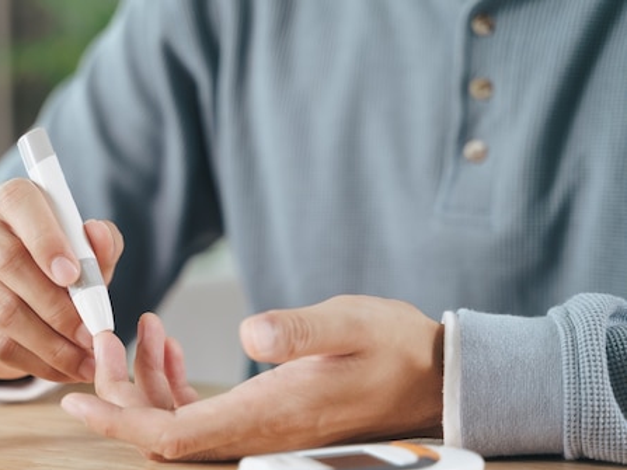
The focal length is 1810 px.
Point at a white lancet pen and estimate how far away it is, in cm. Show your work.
Position in the image: (73, 229)
Opposite edges: (32, 129), (105, 330)
Size in the image = sqrt((105 - 32)^2 + (330 - 129)^2) = 214 px
Actual size ≈ 10.1 cm
Distance from the camera = focal length * actual size / size in the image = 1810 * 10.1 / 214 = 85.4 cm
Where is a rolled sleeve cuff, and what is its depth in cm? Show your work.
Position in the image: (502, 385)
Opposite edges: (486, 313), (518, 453)
Size in the image = sqrt((518 - 486)^2 + (453 - 313)^2) = 144 px
Actual size ≈ 6.4 cm
Distance from the camera = focal length * actual size / size in the image = 1810 * 6.4 / 144 = 80.4 cm
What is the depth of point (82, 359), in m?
0.89
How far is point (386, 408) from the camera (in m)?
0.81
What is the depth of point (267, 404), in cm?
78.3
